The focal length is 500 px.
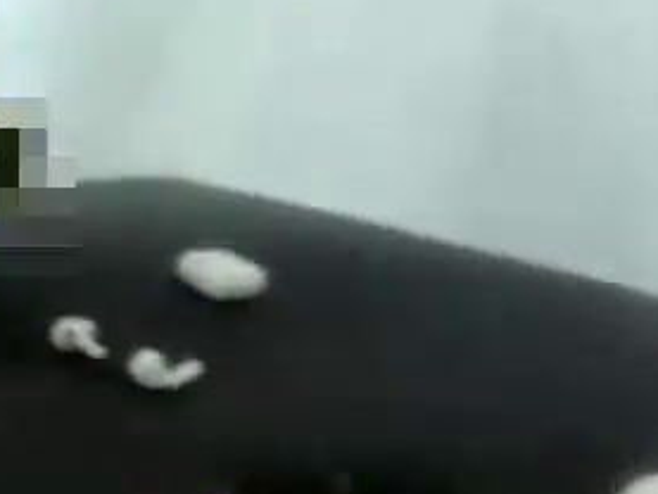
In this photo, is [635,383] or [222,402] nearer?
[222,402]

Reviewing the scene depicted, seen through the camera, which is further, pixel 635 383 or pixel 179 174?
pixel 179 174

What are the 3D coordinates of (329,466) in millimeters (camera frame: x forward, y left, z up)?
(166, 0, -78)

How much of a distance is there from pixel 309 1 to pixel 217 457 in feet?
2.136

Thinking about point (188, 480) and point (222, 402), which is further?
point (222, 402)

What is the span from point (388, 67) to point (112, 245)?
0.400 meters

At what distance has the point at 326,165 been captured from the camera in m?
0.691

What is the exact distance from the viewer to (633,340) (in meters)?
0.320

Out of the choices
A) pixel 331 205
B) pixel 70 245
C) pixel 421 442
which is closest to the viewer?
pixel 421 442

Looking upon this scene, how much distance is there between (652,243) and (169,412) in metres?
0.507

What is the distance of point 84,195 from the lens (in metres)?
0.629

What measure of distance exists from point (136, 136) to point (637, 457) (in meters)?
0.955

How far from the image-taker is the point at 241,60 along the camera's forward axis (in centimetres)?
74.3

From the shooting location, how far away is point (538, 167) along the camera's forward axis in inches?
20.85

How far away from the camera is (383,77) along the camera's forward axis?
618 mm

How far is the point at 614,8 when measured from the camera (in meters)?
0.442

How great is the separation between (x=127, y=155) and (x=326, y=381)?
2.833 ft

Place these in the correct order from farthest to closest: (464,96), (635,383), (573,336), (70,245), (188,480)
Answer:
(464,96), (70,245), (573,336), (635,383), (188,480)

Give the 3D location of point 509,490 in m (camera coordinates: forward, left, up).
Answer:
(0.157, -0.065, -0.087)

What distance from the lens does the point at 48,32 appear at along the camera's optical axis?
3.562ft

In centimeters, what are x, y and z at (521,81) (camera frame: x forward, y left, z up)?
(52.2, -21.6, 19.1)

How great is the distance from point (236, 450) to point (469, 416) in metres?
0.104

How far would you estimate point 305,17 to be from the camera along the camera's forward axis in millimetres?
665
